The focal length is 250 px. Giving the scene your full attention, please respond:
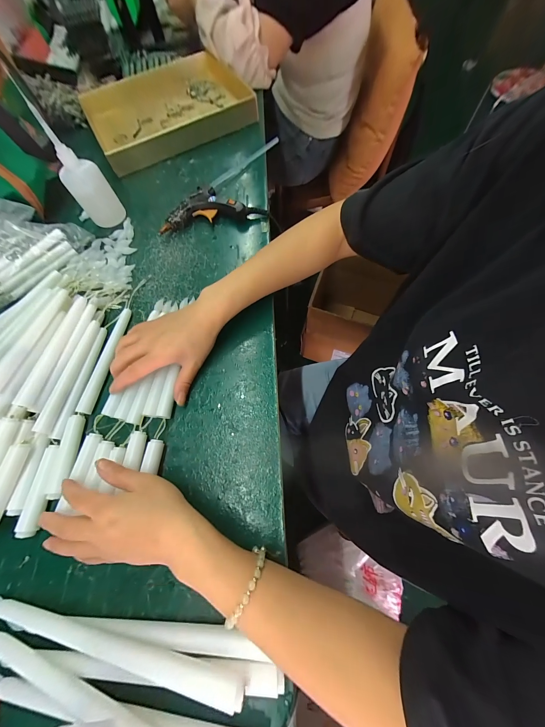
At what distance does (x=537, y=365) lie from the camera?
0.506 ft

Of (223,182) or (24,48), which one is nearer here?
(223,182)

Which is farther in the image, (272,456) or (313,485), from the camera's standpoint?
(313,485)

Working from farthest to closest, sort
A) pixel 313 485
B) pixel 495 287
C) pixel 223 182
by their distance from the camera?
pixel 313 485 → pixel 223 182 → pixel 495 287

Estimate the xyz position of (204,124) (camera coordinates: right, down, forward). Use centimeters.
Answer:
(-12.8, -45.1, 47.4)

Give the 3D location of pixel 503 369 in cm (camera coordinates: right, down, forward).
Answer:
(15.9, 0.4, 17.3)

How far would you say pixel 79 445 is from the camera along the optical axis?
0.288 meters

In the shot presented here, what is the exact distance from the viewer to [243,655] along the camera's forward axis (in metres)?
0.212

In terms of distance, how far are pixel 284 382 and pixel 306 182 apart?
0.875 meters

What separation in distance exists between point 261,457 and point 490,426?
0.208 metres

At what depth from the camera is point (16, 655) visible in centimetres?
21.3

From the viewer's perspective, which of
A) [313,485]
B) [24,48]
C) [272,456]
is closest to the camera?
[272,456]

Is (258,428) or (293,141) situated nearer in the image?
(258,428)

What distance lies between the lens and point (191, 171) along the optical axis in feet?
1.535

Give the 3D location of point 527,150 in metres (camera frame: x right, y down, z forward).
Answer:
(0.166, -0.139, 0.165)

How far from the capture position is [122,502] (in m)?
0.221

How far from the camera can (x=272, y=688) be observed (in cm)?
20.2

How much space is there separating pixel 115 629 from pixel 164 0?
3.745 feet

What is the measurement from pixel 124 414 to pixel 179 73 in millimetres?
734

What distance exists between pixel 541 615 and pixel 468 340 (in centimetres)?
17.2

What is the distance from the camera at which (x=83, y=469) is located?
26.7 centimetres

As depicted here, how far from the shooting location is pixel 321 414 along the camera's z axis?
0.489 m

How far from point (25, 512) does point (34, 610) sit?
85 millimetres
